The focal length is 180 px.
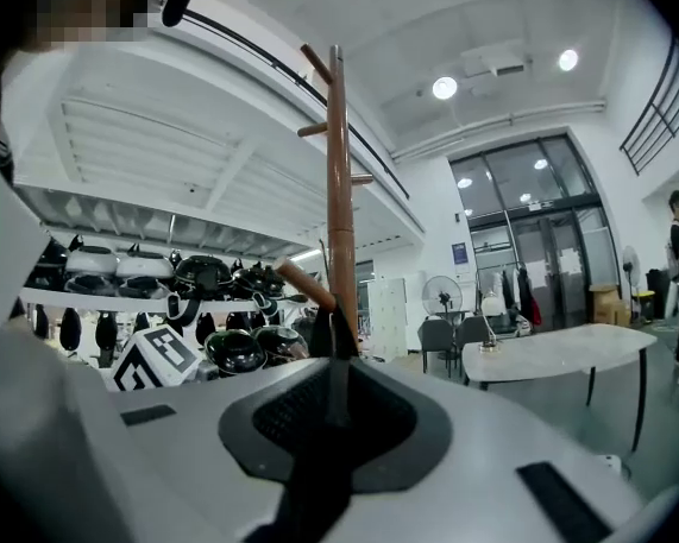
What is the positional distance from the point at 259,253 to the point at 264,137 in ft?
3.226

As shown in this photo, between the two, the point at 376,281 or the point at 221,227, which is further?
the point at 376,281

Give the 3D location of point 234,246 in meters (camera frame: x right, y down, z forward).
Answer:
(-0.782, -0.187, 1.235)

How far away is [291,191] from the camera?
2.306 metres

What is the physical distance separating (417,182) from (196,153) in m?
4.627

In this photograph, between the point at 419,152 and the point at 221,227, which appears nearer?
the point at 221,227

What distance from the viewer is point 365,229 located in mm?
3771

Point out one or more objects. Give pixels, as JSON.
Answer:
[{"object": "thin black strap", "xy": [334, 328]}]

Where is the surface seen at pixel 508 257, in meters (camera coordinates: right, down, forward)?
(3.669, -0.317, 3.024)

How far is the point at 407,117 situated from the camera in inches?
139.30

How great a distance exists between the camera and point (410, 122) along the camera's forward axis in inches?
145.96

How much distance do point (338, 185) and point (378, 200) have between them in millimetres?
2250

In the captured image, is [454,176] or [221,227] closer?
[221,227]

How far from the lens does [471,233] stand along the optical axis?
356.9cm

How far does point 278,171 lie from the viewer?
1856 mm

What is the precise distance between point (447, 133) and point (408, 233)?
9.257 feet

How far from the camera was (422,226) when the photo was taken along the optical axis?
12.375 ft

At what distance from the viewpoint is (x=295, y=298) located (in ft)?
3.485
